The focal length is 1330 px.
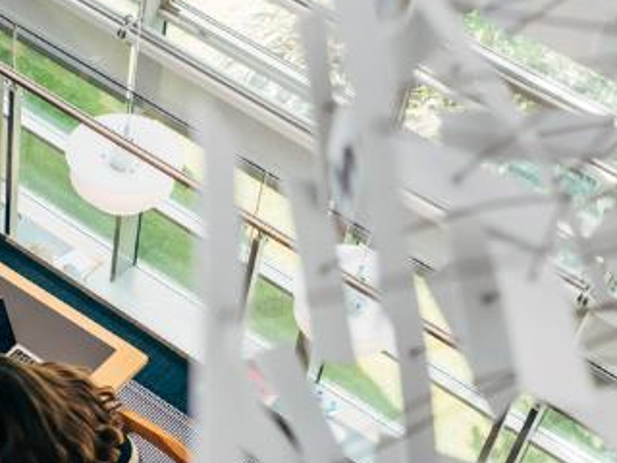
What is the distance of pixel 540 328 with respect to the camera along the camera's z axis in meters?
0.92

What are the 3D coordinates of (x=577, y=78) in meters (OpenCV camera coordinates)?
(1.46, -0.83, 7.44)

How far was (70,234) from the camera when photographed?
19.9 feet

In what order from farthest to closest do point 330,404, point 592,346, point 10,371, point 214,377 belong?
point 330,404, point 10,371, point 592,346, point 214,377

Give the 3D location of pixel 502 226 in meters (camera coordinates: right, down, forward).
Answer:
(0.14, 0.00, 0.97)

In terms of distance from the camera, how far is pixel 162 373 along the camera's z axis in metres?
5.79

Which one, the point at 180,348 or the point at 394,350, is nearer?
the point at 394,350

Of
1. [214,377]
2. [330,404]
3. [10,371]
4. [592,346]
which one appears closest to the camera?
[214,377]

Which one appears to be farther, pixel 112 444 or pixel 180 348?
pixel 180 348

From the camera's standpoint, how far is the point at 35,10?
8.96 m

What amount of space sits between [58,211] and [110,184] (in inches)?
20.3

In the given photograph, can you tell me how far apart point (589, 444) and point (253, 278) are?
1.44 metres

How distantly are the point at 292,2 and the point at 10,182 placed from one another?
2.61m

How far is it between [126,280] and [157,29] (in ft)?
9.79

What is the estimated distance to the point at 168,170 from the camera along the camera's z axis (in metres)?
4.90

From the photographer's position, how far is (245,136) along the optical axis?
8410 millimetres

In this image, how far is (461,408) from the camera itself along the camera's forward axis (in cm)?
502

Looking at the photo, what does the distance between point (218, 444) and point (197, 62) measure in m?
7.62

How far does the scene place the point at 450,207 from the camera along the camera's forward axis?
3.23 ft

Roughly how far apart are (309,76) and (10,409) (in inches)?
124

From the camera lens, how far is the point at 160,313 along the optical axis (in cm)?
597

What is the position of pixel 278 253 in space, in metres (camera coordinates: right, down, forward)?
(-0.11, 0.09, 5.07)

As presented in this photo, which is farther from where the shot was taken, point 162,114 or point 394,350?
point 162,114
